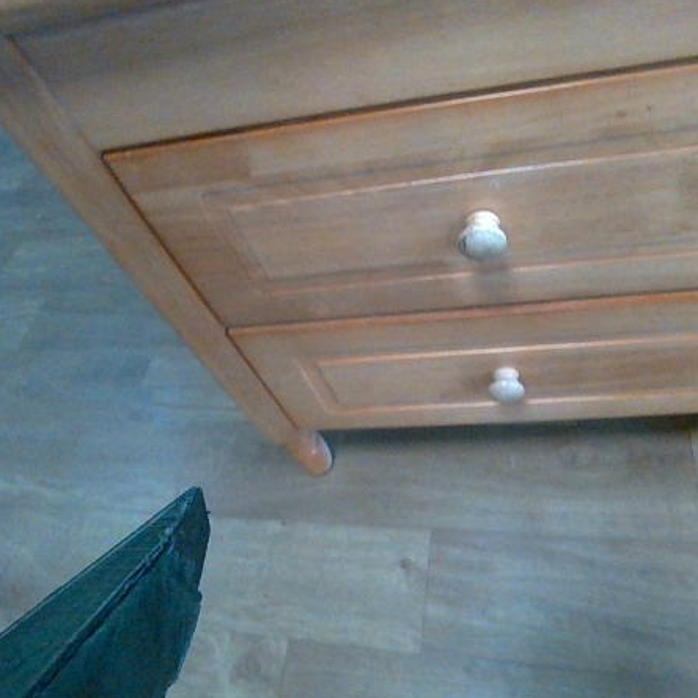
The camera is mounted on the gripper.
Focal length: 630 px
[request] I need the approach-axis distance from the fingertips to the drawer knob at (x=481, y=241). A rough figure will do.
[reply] Around 0.23 m to go.
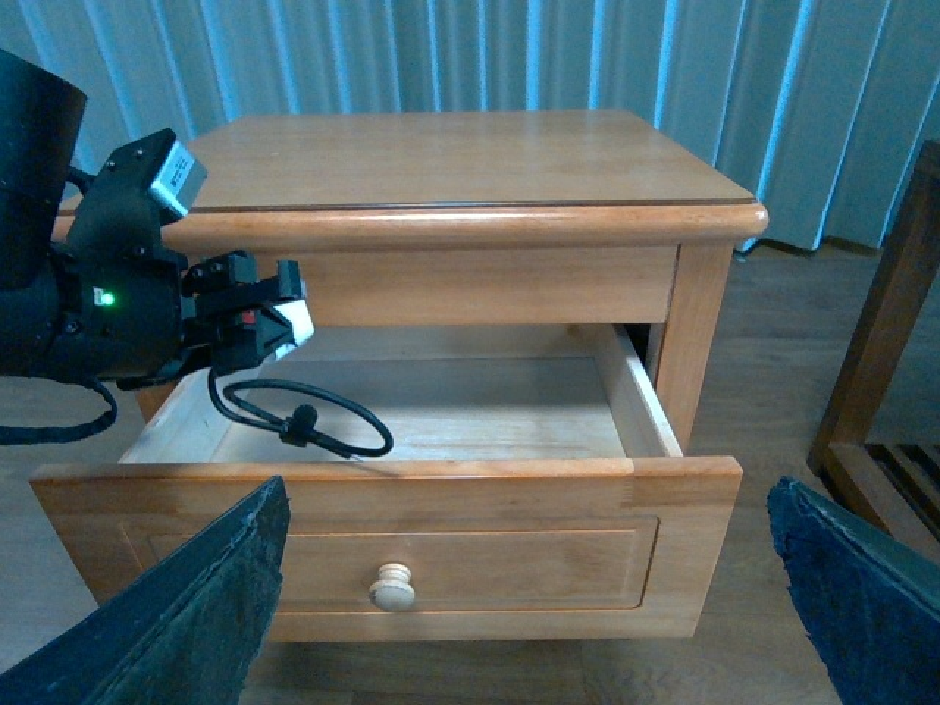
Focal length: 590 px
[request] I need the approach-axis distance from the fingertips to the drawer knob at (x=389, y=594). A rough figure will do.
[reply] Around 0.14 m to go.
